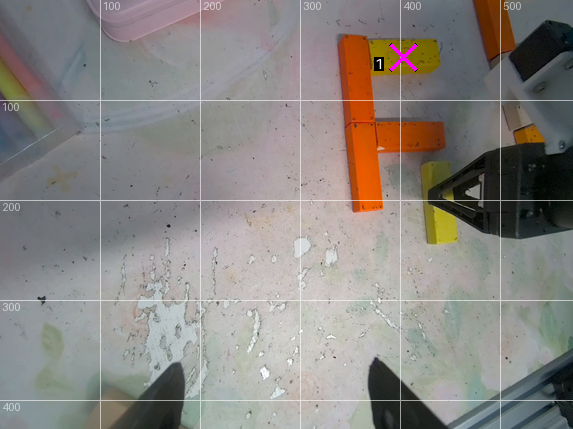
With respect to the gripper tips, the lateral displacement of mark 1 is 14.2 centimetres to the right.
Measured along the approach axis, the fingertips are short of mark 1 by 25.9 centimetres.
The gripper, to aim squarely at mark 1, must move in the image up.
